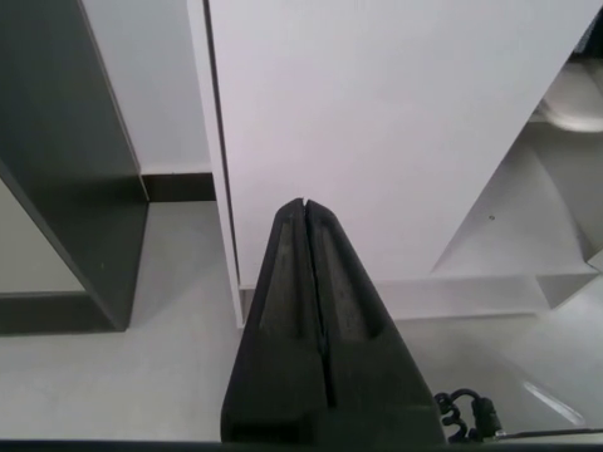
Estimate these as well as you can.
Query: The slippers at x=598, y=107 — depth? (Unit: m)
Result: 0.364
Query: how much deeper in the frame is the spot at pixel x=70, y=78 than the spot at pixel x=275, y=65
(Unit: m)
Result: 0.146
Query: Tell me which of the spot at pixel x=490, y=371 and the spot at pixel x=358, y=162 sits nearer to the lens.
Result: spot at pixel x=358, y=162
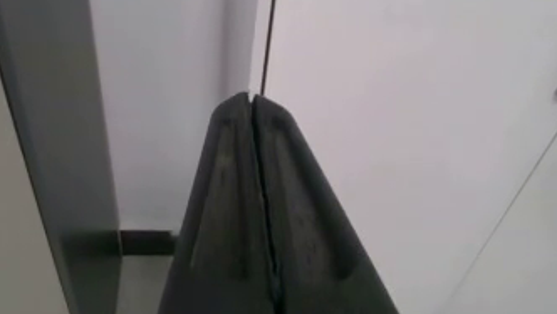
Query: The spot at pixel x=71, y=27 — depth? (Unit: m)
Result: 0.489
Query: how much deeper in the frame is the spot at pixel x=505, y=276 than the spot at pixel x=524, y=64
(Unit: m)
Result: 0.202
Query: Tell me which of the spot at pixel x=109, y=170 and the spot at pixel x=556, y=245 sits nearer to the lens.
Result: spot at pixel x=556, y=245
